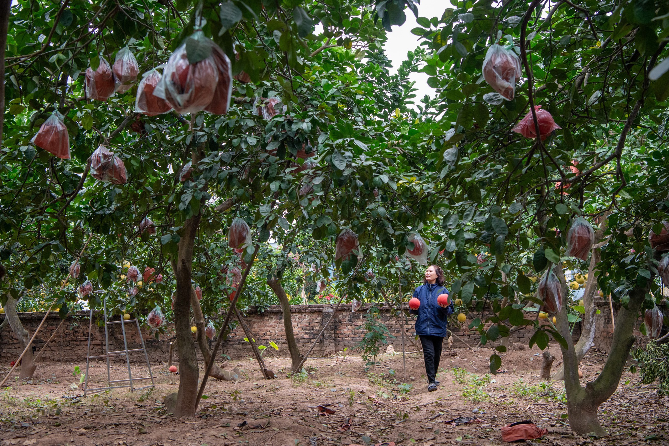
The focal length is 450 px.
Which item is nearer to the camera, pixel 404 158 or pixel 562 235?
pixel 562 235

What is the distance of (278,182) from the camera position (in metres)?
2.13

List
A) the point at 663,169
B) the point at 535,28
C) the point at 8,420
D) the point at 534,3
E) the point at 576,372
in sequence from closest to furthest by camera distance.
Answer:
the point at 534,3, the point at 535,28, the point at 663,169, the point at 576,372, the point at 8,420

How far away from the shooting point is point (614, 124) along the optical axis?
11.1 feet

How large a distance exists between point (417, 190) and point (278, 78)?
0.95 metres

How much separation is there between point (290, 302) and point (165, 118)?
32.8ft

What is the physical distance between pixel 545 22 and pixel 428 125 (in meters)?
0.94

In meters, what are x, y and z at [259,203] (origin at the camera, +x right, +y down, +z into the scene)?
(-0.42, -0.11, 2.57)

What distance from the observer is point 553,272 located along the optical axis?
1.86 m

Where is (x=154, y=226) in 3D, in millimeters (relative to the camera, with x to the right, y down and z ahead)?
(-1300, 23, 3268)

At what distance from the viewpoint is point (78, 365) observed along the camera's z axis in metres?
8.70

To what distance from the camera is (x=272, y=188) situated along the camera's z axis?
6.79ft

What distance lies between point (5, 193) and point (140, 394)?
3.71m

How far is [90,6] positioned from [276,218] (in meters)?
1.39

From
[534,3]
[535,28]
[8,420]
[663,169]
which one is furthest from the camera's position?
[8,420]

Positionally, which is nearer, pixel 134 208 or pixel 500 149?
pixel 500 149

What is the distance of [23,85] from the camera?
85.7 inches

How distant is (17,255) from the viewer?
3.19 metres

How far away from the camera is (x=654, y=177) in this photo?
2643mm

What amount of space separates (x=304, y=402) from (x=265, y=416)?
85 cm

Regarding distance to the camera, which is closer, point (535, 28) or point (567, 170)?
point (535, 28)

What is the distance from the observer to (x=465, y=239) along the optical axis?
1843 mm

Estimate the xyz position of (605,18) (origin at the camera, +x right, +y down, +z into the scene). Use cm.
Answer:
(132, -99, 220)
